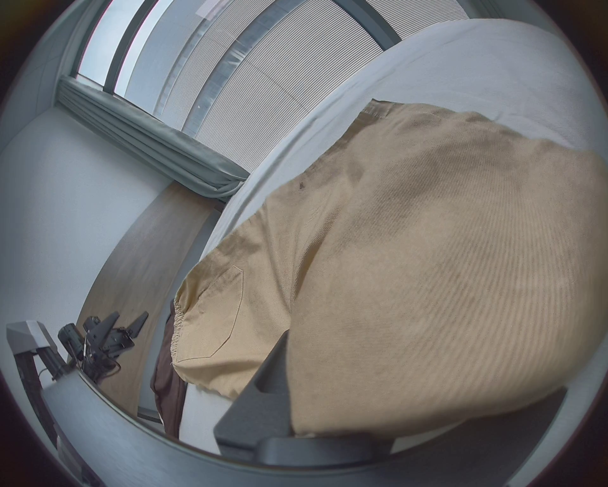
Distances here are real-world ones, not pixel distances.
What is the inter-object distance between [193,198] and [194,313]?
1.08 meters

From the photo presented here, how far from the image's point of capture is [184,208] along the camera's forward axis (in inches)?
38.67

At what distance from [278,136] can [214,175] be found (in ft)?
1.74

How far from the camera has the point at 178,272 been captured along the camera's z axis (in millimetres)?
776

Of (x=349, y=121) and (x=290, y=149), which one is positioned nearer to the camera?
(x=349, y=121)

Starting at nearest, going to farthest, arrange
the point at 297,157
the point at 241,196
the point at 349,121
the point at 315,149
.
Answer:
the point at 349,121
the point at 315,149
the point at 297,157
the point at 241,196

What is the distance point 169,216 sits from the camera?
2.878 feet

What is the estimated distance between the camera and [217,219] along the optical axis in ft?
3.70

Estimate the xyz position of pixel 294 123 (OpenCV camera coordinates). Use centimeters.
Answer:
(-5.6, -77.5, 90.8)

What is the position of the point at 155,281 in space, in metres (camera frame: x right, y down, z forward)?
(-0.772, 0.194, 0.664)

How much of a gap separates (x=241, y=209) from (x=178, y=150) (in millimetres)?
936

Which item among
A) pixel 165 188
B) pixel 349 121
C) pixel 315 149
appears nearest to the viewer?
pixel 349 121

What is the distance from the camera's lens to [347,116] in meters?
0.24

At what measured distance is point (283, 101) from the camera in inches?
31.96

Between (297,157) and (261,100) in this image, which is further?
(261,100)

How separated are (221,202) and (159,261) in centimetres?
66.9

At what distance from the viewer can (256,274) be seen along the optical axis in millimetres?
216

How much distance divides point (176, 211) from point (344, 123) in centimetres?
115.4

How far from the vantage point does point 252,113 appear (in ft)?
2.80

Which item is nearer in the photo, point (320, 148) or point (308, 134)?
point (320, 148)

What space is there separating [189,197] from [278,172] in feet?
3.43

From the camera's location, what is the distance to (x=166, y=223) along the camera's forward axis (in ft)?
2.77

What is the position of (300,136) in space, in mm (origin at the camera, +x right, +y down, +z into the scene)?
(-7, -310, 424)
